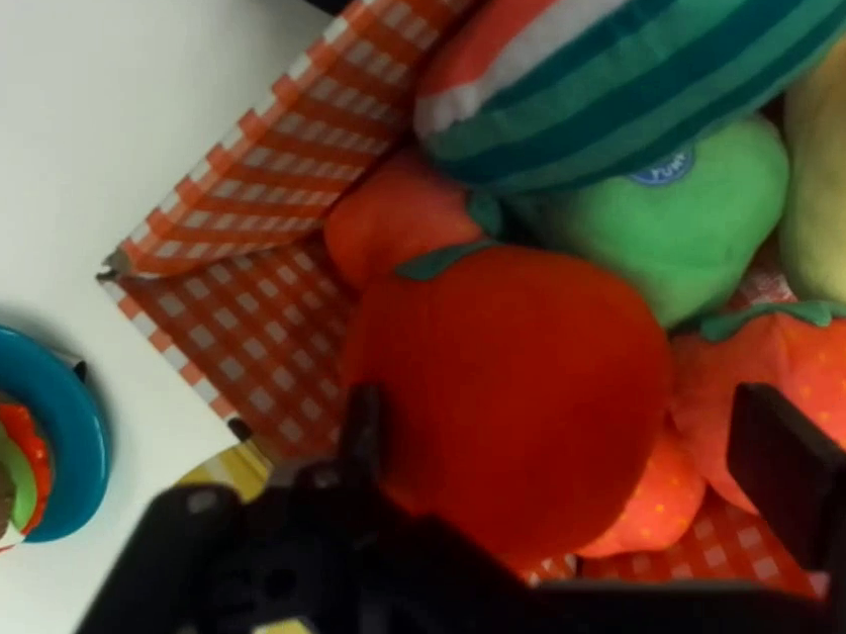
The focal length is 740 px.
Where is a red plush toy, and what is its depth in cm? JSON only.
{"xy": [507, 345], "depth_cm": 14.6}
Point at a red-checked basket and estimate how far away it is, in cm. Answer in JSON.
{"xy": [220, 284], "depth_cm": 18.8}
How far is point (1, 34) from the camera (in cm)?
26.6
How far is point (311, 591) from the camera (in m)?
0.117
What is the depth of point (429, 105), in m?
0.161
